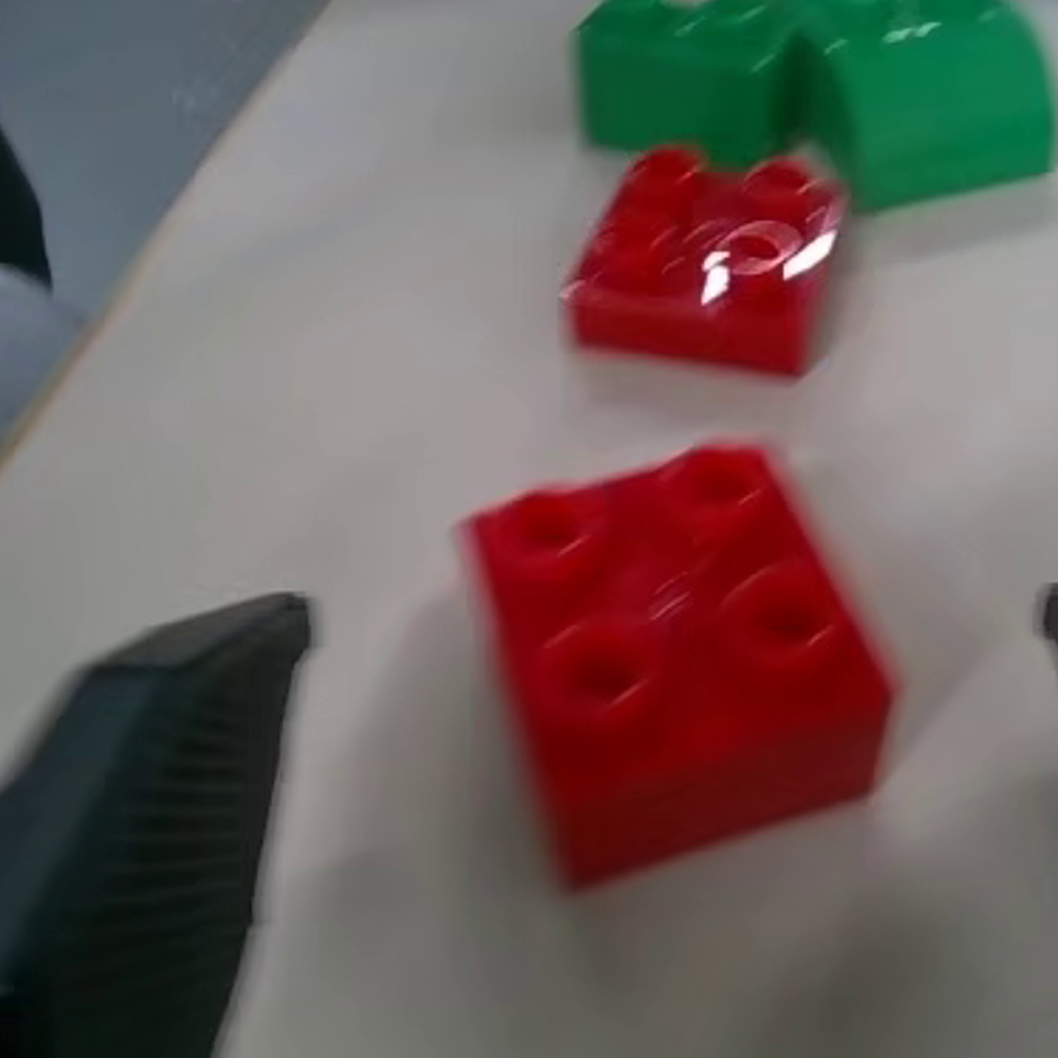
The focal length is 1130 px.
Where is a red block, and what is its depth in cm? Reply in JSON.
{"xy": [680, 646], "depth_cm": 9.7}
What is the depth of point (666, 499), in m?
0.107
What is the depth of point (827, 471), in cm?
13.3
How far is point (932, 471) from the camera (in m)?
0.132
